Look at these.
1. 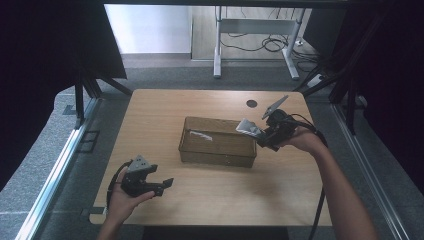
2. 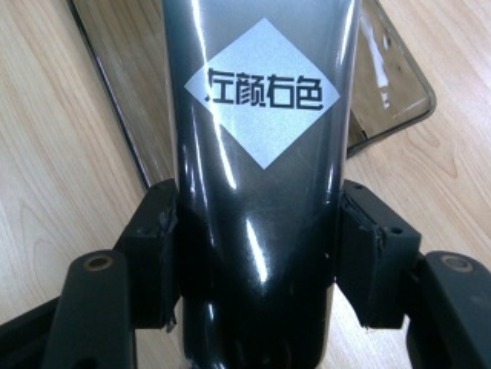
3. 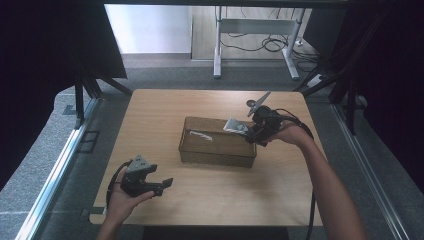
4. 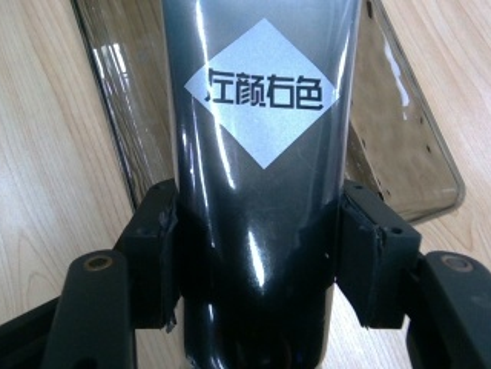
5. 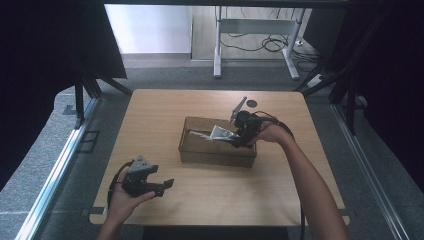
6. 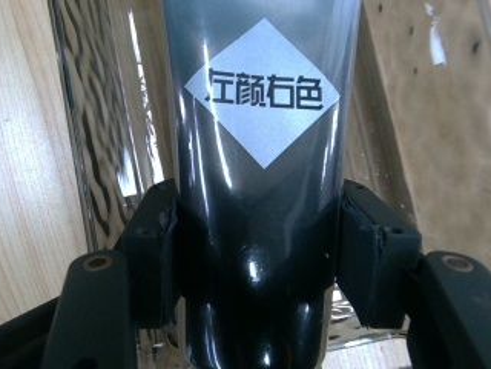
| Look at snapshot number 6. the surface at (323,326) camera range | 8.6 centimetres |
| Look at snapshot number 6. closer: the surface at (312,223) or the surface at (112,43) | the surface at (312,223) |
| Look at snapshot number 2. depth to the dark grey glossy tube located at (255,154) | 7.4 centimetres |
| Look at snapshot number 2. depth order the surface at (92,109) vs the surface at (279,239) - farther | the surface at (92,109) |
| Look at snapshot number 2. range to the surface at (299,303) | 8.1 centimetres |
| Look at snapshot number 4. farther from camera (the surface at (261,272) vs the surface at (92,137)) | the surface at (92,137) |
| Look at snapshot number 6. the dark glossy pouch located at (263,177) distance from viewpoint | 7.4 centimetres |
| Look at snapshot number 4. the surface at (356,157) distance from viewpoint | 24.3 centimetres |
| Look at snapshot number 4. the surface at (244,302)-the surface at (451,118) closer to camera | the surface at (244,302) |
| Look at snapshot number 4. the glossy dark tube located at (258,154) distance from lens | 7.4 centimetres |
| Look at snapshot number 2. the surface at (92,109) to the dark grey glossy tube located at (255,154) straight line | 21.1 centimetres |
